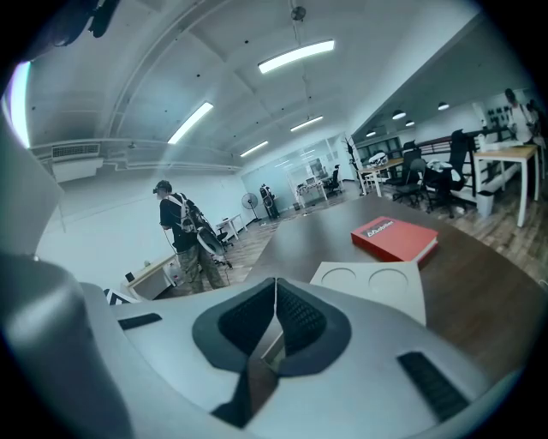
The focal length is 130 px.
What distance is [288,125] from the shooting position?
4.673 meters

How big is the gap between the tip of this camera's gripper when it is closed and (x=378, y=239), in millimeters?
392

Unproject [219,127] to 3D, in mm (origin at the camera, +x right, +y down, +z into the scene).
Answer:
(-1735, -2764, 3338)

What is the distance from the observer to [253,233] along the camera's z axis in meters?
4.070

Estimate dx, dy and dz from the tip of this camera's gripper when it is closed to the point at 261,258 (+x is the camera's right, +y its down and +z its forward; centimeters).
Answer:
(-6.4, 15.6, 52.0)

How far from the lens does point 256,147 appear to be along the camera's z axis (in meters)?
4.329

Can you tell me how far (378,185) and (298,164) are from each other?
3399mm

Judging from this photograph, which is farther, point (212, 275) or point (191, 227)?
point (212, 275)

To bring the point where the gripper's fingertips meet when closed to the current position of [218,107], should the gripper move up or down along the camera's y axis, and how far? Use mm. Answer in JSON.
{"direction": "up", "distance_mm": 2809}

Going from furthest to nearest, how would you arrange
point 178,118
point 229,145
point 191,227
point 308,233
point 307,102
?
point 229,145 > point 307,102 > point 178,118 > point 191,227 > point 308,233

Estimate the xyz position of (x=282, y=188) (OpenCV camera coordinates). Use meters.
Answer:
(0.271, -1.225, 5.437)

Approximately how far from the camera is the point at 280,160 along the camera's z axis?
5.171 m

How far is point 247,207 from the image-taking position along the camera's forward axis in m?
5.725

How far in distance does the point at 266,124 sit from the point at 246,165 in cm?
201.1

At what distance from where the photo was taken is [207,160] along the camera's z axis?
412.6 cm

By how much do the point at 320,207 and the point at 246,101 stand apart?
3688mm

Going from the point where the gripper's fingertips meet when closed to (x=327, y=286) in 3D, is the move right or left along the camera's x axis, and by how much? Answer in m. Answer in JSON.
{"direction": "right", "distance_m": 0.122}

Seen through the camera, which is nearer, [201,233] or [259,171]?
[201,233]

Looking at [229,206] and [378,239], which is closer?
[378,239]

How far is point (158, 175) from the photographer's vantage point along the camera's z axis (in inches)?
102.68

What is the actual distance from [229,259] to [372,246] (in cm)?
296.2

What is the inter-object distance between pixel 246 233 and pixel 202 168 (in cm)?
268.9

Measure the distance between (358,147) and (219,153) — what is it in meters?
6.612

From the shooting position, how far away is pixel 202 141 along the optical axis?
3602 mm

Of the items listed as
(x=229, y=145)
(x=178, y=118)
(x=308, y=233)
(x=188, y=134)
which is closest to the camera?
(x=308, y=233)

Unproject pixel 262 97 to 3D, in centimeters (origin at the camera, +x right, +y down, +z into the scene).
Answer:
(-36.2, -323.2, 274.5)

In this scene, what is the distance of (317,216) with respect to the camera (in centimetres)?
91.8
